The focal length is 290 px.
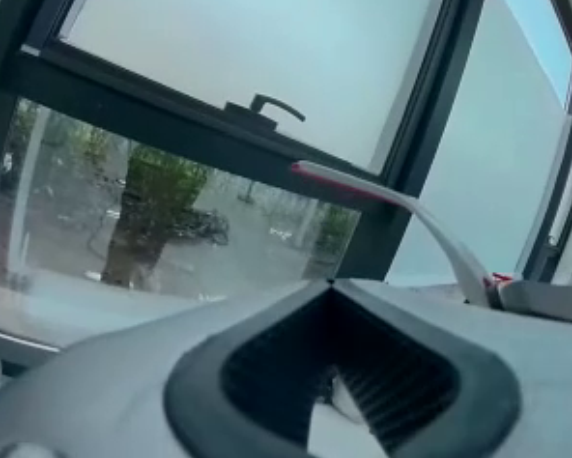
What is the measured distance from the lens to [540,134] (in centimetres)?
128.8

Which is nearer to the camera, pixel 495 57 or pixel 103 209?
pixel 103 209

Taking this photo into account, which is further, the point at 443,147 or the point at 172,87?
the point at 443,147

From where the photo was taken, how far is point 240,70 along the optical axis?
52.5cm

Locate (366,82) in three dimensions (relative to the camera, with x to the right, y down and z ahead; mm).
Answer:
(202, -367, 651)

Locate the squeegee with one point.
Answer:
(387,198)

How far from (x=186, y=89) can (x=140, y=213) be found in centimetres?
28.5

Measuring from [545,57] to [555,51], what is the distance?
228 mm

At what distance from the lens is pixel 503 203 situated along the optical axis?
1.284 m

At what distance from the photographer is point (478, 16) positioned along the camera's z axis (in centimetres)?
59.4

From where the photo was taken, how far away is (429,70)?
645 mm

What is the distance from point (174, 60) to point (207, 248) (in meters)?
0.431

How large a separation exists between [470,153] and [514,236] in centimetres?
100.6

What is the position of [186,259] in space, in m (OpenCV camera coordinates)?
(-0.236, 0.079, 0.716)

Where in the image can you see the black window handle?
[256, 109]

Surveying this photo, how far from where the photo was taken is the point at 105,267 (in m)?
0.651

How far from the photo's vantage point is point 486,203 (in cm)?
117.9

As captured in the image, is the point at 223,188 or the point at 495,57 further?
the point at 495,57

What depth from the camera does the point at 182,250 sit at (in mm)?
699
